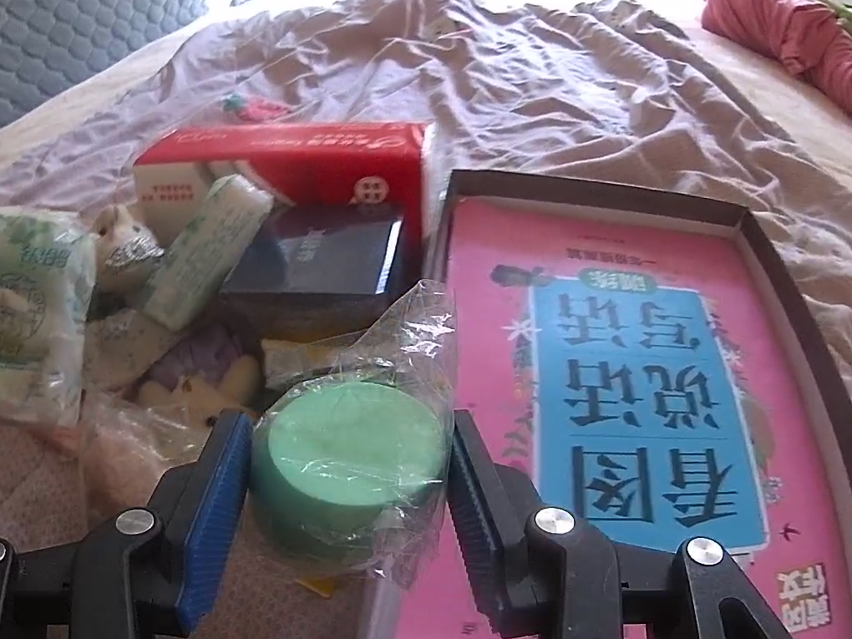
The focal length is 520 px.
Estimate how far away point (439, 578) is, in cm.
16.6
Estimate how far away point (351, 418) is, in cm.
10.7
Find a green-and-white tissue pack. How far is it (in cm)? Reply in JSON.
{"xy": [23, 269], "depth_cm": 15.6}
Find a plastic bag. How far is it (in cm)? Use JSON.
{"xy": [348, 476], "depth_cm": 9.6}
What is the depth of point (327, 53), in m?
0.631
